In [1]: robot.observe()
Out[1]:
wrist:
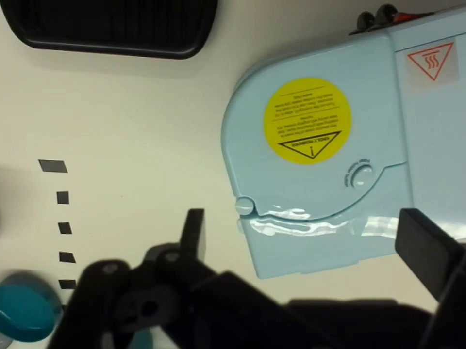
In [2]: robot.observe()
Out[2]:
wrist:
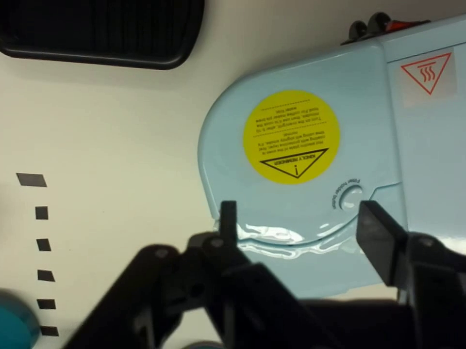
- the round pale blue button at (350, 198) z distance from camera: 24.9 cm
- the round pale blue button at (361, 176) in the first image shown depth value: 27.3 cm
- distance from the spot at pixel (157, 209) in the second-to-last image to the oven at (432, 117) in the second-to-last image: 37.8 cm
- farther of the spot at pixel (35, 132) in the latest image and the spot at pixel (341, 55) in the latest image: the spot at pixel (35, 132) in the latest image
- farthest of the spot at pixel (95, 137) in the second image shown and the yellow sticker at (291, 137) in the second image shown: the spot at pixel (95, 137) in the second image shown
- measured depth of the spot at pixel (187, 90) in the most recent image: 44.2 cm
